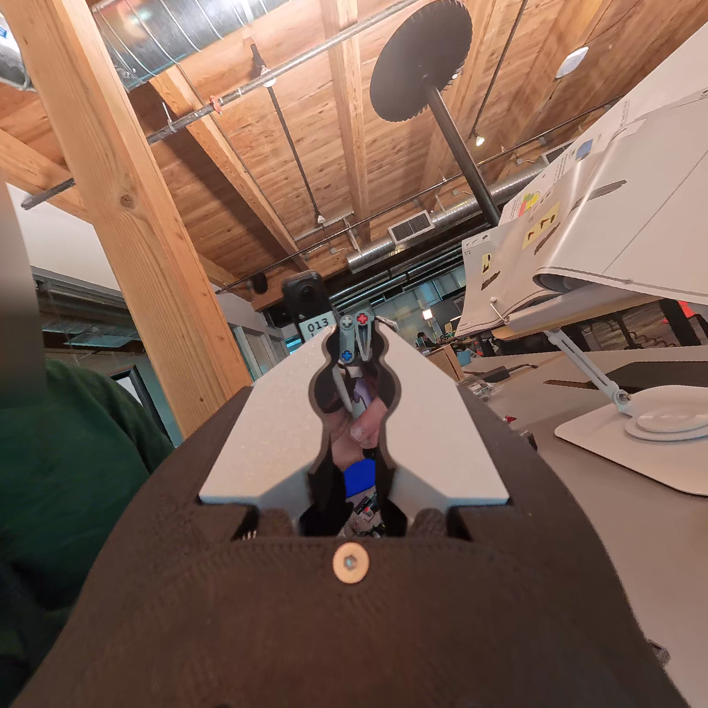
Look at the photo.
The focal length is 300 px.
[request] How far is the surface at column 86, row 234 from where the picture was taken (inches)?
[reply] 99.3 in
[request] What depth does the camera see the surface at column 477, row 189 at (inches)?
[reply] 43.7 in
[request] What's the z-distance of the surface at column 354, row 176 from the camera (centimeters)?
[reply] 370.1 cm
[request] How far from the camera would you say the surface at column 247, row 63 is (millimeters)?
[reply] 2310 mm
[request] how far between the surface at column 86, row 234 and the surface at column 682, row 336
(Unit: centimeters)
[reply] 453.8 cm
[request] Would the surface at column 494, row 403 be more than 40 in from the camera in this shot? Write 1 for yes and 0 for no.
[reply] 0
